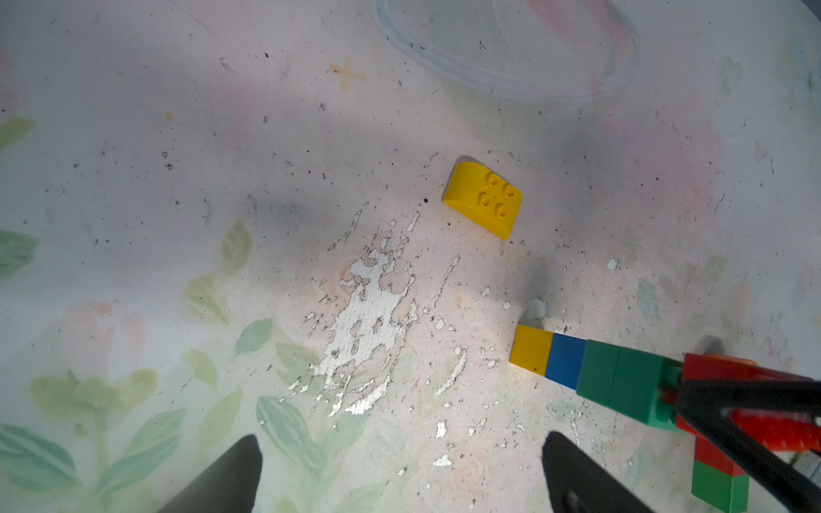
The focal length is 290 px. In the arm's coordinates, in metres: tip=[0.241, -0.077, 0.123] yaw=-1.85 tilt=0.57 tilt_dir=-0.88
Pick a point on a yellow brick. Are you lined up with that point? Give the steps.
Yellow brick: pixel (482, 199)
Spot straight below the gripper: (346, 351)
Offset right in the picture ~ 0.096 m
Offset up in the picture ~ 0.100 m
Picture right, in the arm's axes = (cos(yaw), sin(yaw)) = (cos(-1.85), sin(-1.85)) = (-0.276, -0.961)
Picture up, in the arm's axes = (-sin(yaw), cos(yaw)) = (0.961, -0.276)
Move = offset right * picture right + offset up * picture up = 0.096 * (-0.276, -0.961) + 0.100 * (0.961, -0.276) = (0.070, -0.120) m
New position = tip + move = (0.241, -0.077) + (0.070, -0.120) = (0.311, -0.197) m
Distance to move = sqrt(0.070**2 + (-0.120)**2) = 0.139 m
Lined up (within 0.02 m)? 0.139 >= 0.02, so no
